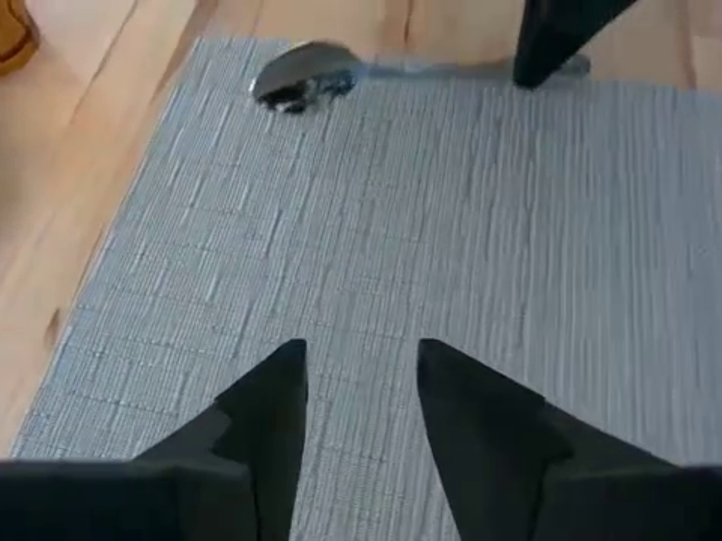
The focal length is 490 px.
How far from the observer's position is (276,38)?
30.9 cm

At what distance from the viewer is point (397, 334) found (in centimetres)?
22.9

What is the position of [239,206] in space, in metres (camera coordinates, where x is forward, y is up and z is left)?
(0.257, 0.034, 0.065)

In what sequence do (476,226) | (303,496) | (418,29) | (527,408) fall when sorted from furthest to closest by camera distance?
1. (418,29)
2. (476,226)
3. (303,496)
4. (527,408)

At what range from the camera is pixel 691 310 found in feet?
0.78

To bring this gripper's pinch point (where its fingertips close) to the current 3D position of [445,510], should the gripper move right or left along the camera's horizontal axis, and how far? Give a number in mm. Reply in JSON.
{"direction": "right", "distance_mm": 34}

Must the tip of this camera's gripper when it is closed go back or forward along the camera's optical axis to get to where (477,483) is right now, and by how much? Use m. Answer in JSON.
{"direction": "back", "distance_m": 0.032}

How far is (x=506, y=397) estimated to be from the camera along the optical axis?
0.08m

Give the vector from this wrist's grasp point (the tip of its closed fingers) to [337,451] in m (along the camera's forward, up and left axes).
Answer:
(0.097, -0.057, 0.011)

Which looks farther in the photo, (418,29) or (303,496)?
(418,29)

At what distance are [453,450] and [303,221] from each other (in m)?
0.18

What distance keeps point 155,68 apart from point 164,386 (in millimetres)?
204

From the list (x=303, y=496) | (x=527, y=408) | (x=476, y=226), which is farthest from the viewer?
(x=476, y=226)

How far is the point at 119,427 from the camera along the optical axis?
0.685 feet

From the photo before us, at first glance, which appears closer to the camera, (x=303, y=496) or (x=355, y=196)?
(x=303, y=496)

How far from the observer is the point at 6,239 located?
0.25 meters

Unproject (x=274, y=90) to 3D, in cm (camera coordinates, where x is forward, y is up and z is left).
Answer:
(29.0, 10.8, 5.2)

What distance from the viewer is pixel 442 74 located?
0.30 meters

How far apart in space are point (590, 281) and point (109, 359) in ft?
0.76

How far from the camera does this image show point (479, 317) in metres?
0.23

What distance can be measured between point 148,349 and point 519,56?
23.8 cm

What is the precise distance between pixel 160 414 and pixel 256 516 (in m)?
0.18

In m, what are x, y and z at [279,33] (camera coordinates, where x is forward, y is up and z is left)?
(0.311, 0.153, 0.053)

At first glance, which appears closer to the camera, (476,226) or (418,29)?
(476,226)

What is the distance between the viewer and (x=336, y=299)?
0.772 ft

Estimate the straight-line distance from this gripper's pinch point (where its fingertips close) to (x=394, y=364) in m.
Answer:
0.12

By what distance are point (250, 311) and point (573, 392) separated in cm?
15.0
